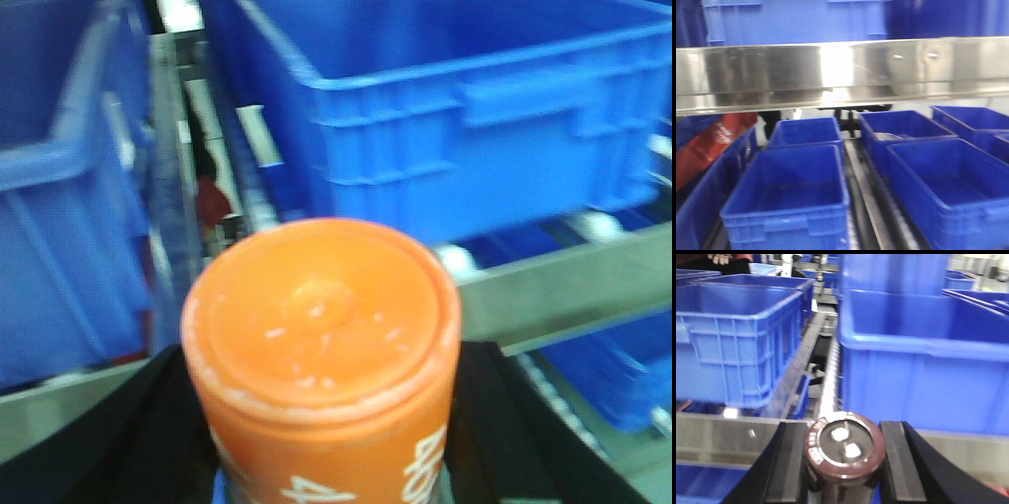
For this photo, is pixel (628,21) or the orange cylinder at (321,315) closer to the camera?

the orange cylinder at (321,315)

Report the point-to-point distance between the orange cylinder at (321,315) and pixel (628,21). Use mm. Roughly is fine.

approx. 465 millimeters

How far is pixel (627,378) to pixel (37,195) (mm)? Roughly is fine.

approx. 814 millimeters

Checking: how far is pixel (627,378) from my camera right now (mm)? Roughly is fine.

approx. 767 millimeters

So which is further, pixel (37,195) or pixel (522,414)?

pixel (37,195)

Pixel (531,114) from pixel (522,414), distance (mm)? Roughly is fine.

approx. 328 millimeters

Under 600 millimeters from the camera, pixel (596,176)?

yes

